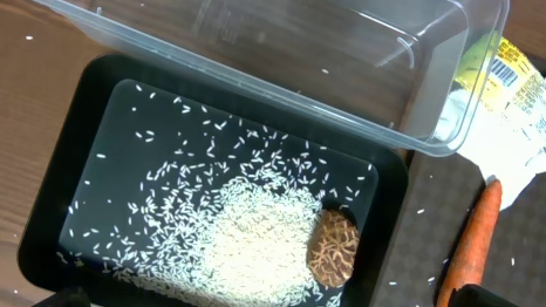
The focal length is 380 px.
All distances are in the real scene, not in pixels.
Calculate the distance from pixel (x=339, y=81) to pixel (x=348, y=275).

17 cm

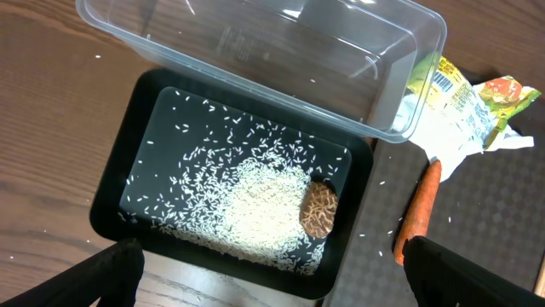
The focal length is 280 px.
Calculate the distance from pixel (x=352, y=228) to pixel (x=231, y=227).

15 cm

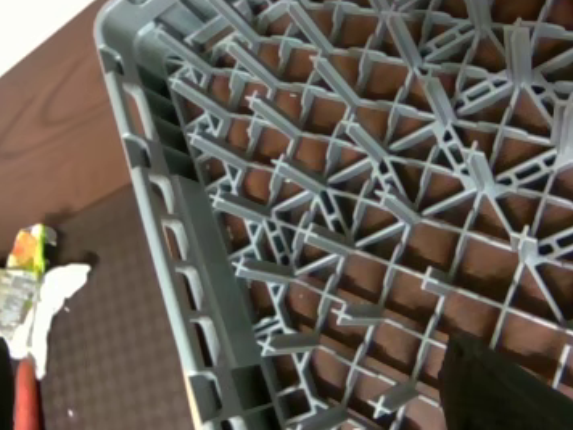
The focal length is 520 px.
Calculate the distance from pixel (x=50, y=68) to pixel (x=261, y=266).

40 cm

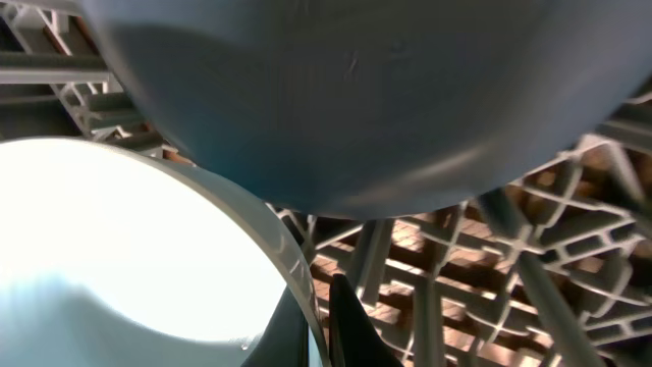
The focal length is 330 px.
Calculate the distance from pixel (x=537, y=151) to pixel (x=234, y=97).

9 cm

